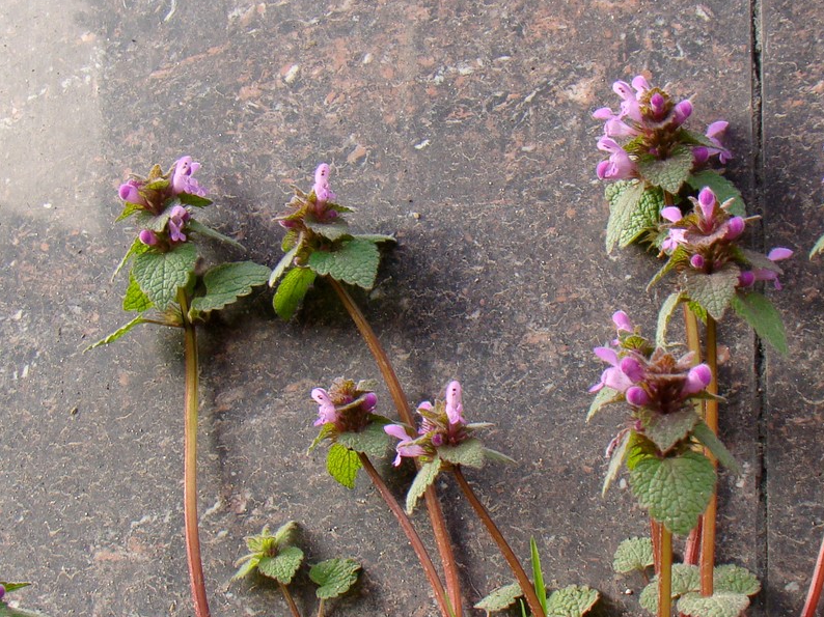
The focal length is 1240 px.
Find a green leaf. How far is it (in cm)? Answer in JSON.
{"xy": [674, 488], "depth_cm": 22.9}
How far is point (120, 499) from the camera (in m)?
0.351
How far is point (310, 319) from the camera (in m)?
0.339
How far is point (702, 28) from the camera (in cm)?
31.1
